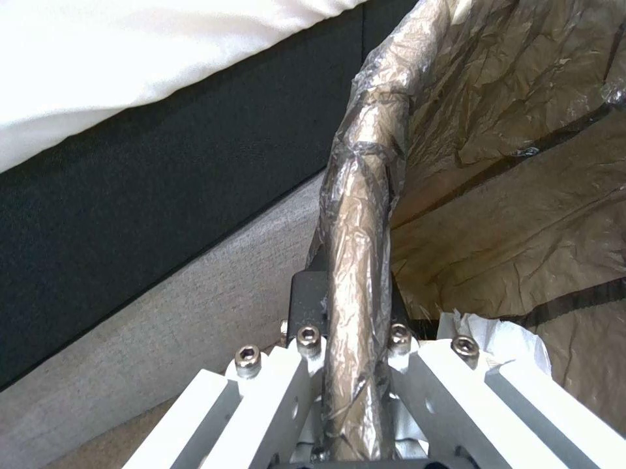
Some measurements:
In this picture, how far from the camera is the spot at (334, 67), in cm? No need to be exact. About 34 centimeters from the camera.
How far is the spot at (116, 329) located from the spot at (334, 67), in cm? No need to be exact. Around 31 centimeters.
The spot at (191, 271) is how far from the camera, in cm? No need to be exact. 34 centimeters or so.
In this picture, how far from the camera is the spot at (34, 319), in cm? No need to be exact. It's roughly 28 centimeters from the lens.
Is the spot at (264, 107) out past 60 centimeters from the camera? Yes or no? no
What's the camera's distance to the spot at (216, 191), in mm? It's 321 millimeters away.
